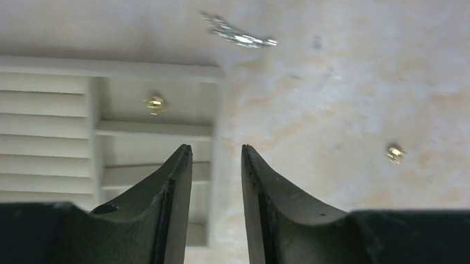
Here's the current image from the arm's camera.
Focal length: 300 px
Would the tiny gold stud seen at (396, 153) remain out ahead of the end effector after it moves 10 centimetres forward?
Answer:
Nope
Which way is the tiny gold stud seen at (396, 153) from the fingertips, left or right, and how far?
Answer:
Right by 13.9 centimetres
